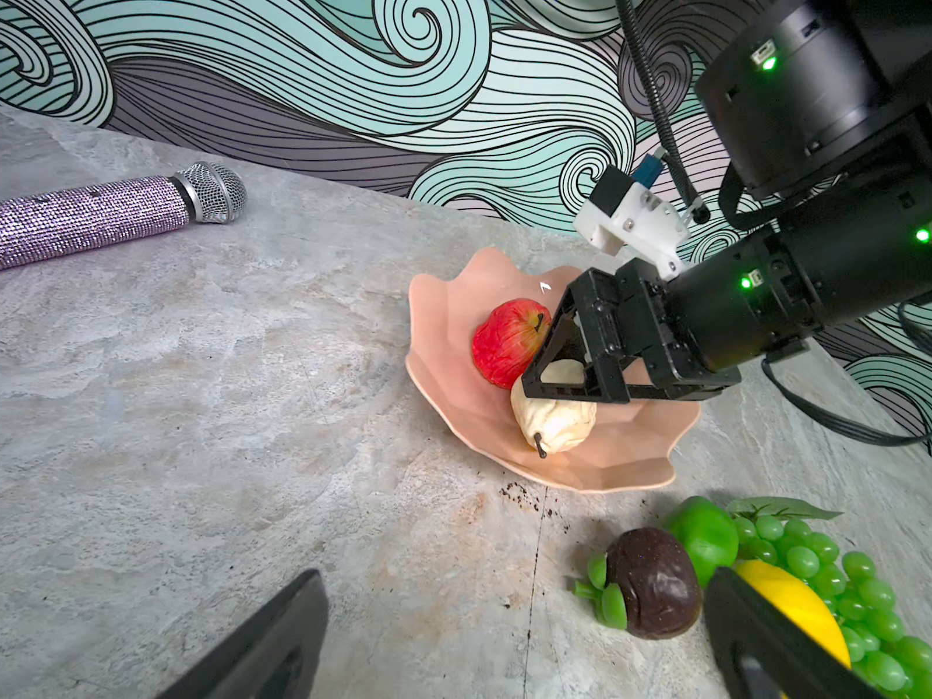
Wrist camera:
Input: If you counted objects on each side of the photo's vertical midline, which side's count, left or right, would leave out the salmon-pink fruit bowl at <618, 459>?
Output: Left.
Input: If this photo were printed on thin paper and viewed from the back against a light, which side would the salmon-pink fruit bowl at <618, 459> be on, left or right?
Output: Left.
